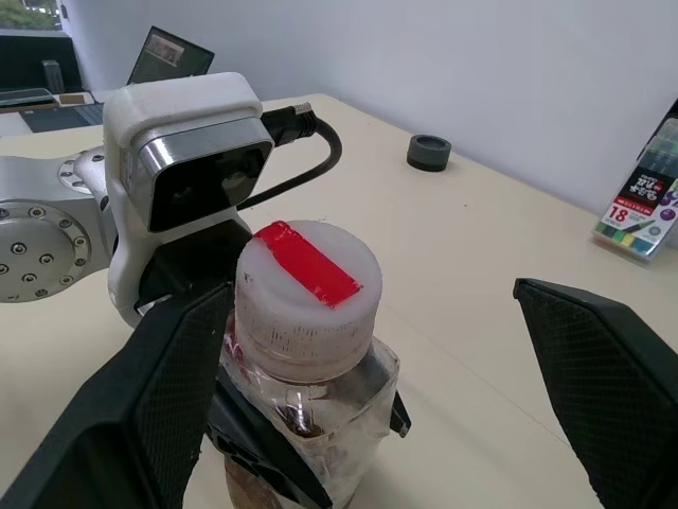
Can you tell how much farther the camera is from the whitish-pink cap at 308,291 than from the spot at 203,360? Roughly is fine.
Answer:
About 0.04 metres.
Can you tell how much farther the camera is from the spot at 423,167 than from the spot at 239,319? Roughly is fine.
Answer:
About 0.55 metres.
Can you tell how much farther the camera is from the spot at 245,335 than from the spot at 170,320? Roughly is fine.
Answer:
About 0.05 metres.
